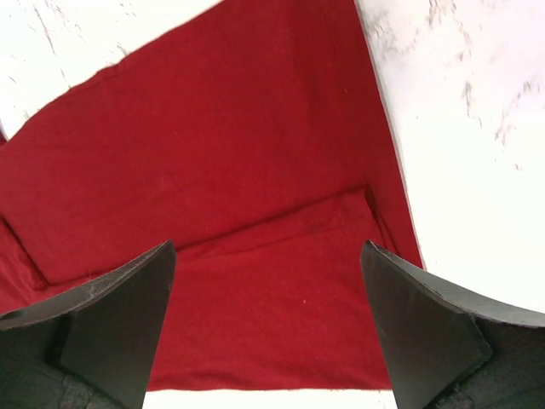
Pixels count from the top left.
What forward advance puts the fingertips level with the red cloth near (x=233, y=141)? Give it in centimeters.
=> 13 centimeters
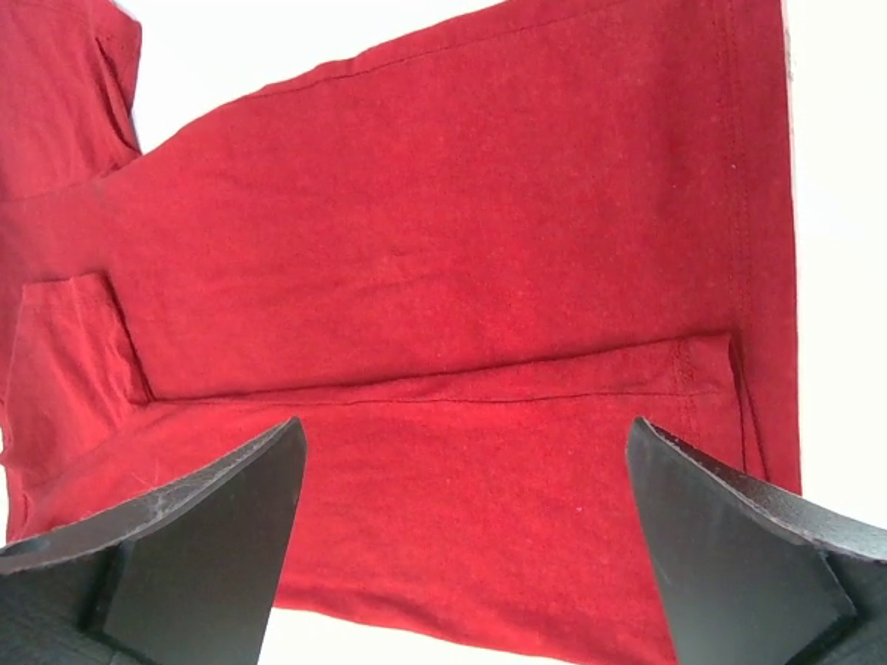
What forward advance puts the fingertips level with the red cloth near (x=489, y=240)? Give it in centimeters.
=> 15 centimeters
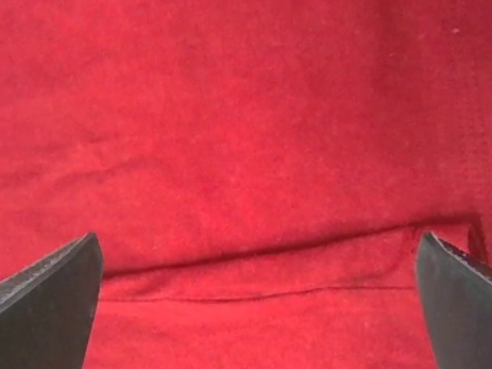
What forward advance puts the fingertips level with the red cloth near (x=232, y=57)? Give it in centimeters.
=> 10 centimeters
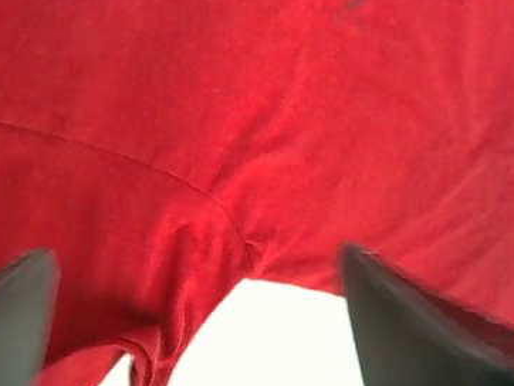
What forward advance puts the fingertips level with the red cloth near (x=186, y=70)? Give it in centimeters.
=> 11 centimeters
